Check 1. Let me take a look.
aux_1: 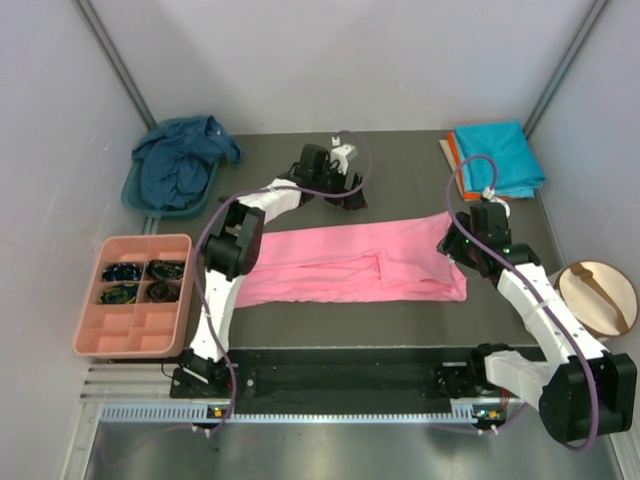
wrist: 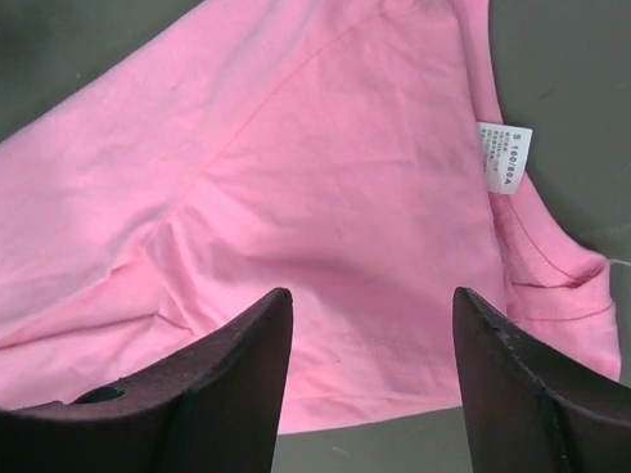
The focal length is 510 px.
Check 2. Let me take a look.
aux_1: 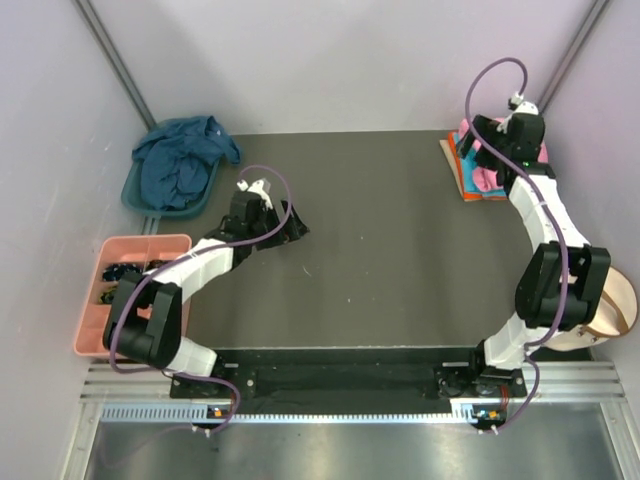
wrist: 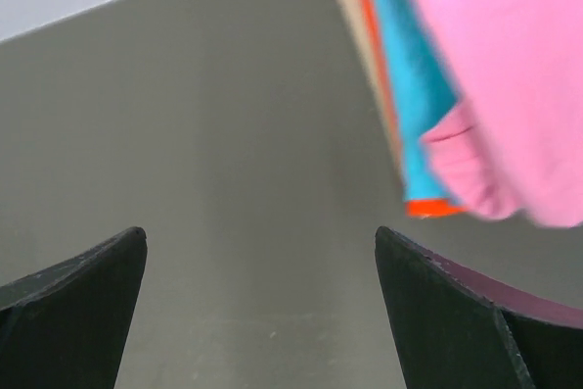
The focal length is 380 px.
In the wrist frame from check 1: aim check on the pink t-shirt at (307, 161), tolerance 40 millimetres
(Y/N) N.
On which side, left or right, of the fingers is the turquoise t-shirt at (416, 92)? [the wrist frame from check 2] The answer is right.
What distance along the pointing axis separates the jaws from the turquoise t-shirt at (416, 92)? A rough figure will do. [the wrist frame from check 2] I'd say 130 millimetres.
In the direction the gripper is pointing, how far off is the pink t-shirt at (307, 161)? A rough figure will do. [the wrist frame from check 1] Something like 108 millimetres.
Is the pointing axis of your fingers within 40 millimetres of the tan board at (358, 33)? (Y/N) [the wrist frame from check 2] N.
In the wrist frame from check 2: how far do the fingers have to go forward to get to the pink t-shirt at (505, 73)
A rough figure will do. Close to 84 millimetres.
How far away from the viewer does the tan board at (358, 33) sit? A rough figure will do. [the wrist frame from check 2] The depth is 328 millimetres.
